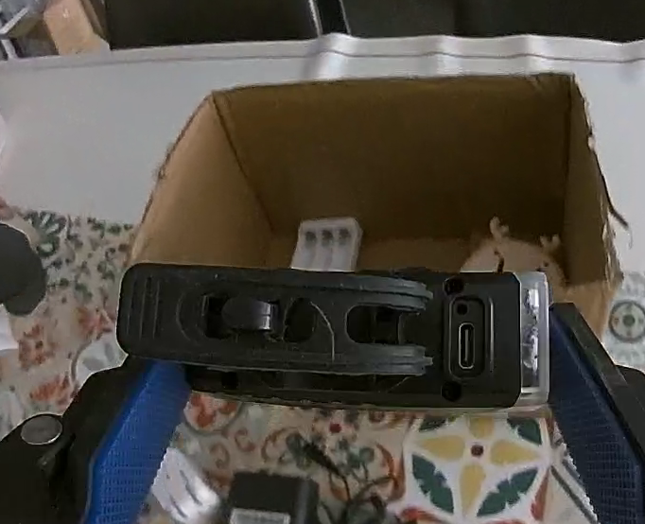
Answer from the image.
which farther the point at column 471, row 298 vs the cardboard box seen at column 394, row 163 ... The cardboard box seen at column 394, row 163.
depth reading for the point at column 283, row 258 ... 0.46 m.
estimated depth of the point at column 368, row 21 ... 1.95 m.
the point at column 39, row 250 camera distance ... 0.55 m.
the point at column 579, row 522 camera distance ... 0.30 m.
